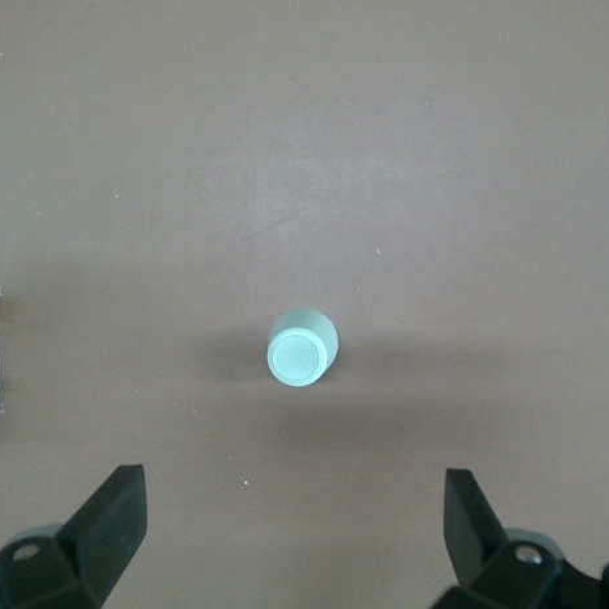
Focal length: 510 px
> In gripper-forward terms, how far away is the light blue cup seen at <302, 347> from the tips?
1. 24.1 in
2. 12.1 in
2. 12.1 in
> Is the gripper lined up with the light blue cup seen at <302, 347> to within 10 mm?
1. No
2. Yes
1. No
